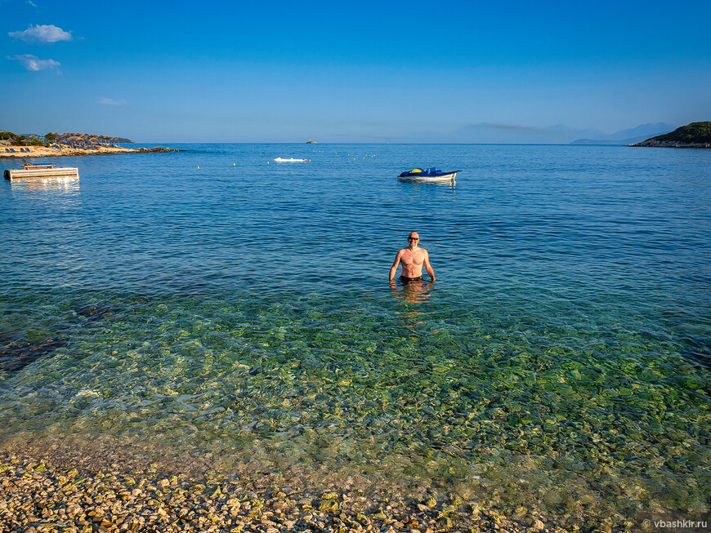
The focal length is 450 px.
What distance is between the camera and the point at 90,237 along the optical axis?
27.0 meters

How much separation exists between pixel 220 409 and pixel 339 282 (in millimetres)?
9237

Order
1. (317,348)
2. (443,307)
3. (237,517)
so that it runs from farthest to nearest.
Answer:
(443,307) > (317,348) > (237,517)

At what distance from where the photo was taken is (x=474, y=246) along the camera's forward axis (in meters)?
24.5

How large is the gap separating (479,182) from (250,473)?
213 ft

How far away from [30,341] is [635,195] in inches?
2122

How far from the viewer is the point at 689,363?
36.3 feet

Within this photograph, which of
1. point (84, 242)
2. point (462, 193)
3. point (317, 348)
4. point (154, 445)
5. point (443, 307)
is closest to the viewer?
point (154, 445)

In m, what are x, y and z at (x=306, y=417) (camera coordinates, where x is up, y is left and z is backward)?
(-3.01, 0.97, -8.98)

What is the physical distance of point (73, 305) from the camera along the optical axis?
1494 cm

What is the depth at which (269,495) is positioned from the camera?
675 centimetres

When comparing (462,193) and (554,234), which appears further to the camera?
(462,193)

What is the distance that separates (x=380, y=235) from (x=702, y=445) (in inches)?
836

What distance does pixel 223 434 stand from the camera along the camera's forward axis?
8.34m

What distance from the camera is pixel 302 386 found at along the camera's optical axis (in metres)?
10.1

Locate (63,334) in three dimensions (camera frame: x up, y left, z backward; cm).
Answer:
(-191, 823, -1269)

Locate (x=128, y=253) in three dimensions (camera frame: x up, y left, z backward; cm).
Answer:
(66, 1147, -2278)

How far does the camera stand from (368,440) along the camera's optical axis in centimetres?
826

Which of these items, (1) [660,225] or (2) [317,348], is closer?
(2) [317,348]

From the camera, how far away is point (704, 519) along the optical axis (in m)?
6.46

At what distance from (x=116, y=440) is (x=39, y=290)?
447 inches

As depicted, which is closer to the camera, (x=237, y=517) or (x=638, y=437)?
(x=237, y=517)

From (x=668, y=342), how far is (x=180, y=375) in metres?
12.8
